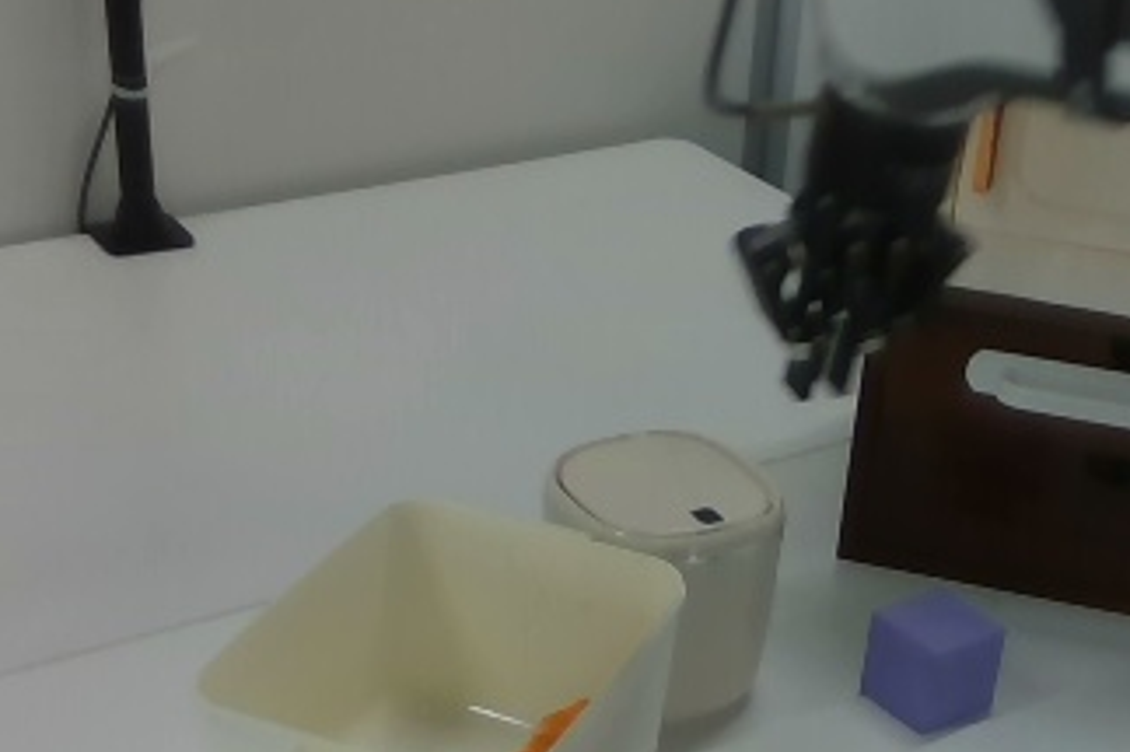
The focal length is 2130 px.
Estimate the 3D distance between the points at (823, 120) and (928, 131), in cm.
5.2
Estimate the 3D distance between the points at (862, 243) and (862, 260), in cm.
1.1
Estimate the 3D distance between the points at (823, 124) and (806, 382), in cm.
14.8
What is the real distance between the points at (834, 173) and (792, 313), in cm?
8.2
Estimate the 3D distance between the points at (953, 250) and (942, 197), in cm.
6.2
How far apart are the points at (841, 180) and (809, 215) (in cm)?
2.7
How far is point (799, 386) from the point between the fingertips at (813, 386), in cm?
1.7
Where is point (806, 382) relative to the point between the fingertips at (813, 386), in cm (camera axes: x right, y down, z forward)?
-0.4, 0.1, -1.9
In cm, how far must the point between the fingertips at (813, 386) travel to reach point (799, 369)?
2.5
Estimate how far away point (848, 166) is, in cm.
101.1
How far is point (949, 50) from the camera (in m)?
0.82
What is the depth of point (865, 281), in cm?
109.2
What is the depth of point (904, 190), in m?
1.01
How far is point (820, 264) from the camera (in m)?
1.06
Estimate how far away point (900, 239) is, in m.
1.06
